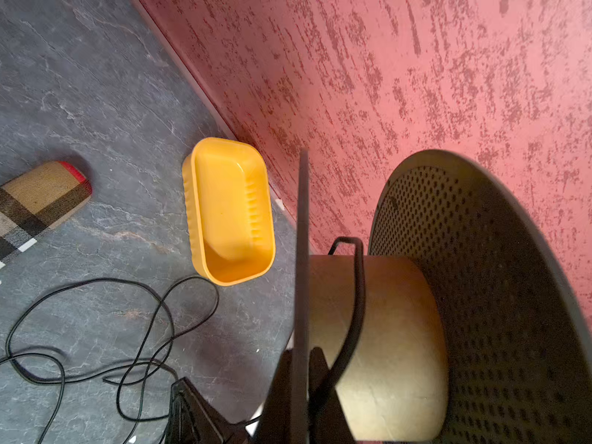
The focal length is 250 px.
**Question:** So how far away from us is point (x=424, y=116) in this picture, in centimeters?
**Answer:** 36.8 centimeters

**Question:** Estimate the distance between the camera and point (x=479, y=65). Use centimeters.
**Answer:** 30.2 centimeters

**Question:** What distance separates point (x=183, y=73) from the camera, in centimeters?
**Answer:** 47.8 centimeters

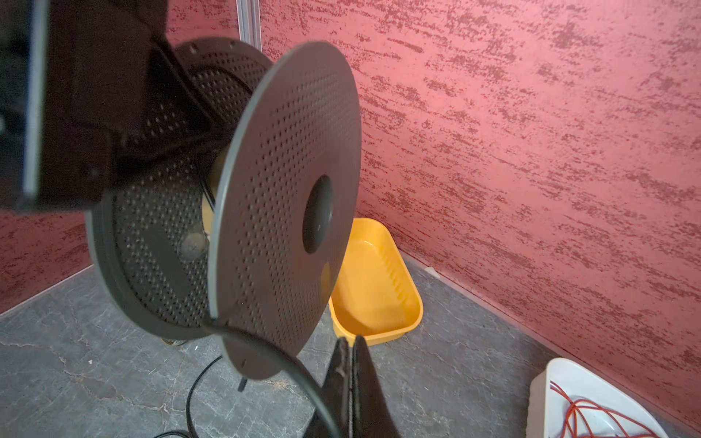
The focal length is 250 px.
**Question:** So how far away from us is point (x=513, y=304) in this picture, in centimeters?
**Answer:** 52.0 centimeters

**Question:** Estimate the distance between the camera and point (x=93, y=351). Use centimeters.
**Answer:** 36.5 centimeters

**Question:** What distance separates point (x=370, y=76) from the camera, in centimeters?
**Answer:** 45.6 centimeters

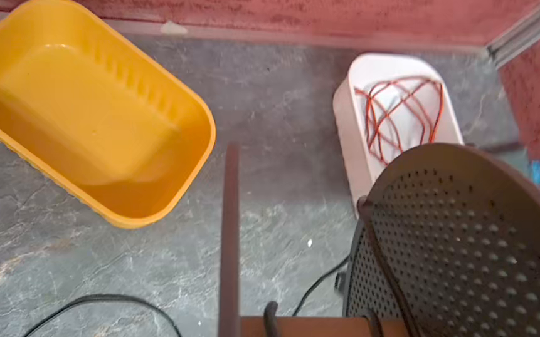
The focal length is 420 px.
**Question:** So how far away from us is point (x=423, y=223) in this picture, in centimeters?
**Answer:** 13.7 centimeters

**Question:** Estimate the distance between the camera and point (x=286, y=279). Use centimeters.
**Answer:** 51.1 centimeters

**Question:** What distance separates point (x=342, y=323) from the camera, in centimeters?
**Answer:** 13.1 centimeters

